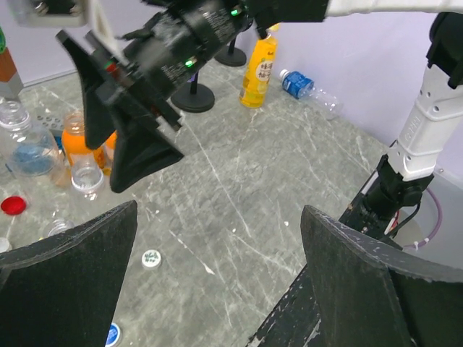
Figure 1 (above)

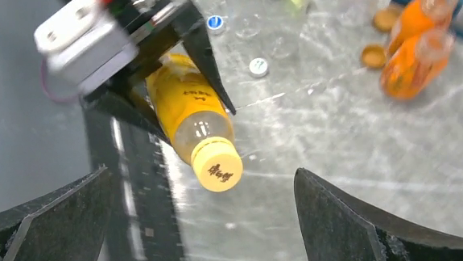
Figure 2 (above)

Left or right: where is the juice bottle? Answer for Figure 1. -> left
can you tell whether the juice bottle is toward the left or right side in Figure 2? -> right
